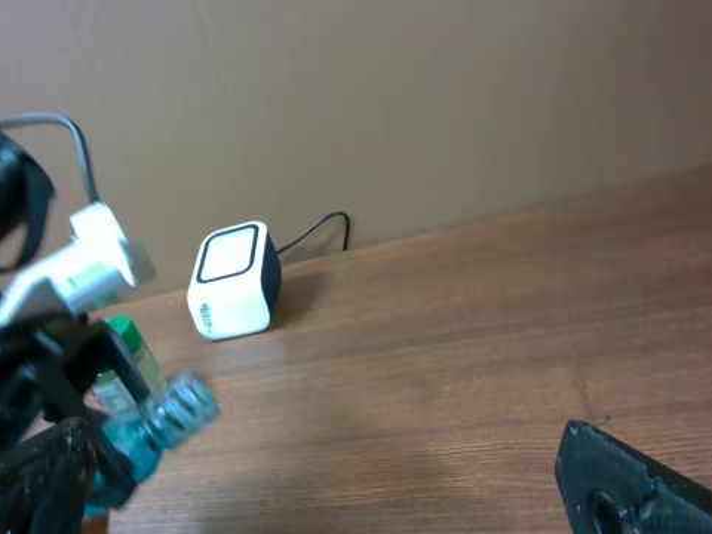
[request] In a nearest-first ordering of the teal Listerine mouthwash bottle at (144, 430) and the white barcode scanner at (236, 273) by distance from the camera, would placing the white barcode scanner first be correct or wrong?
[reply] Wrong.
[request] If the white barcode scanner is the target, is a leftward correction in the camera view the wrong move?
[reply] No.
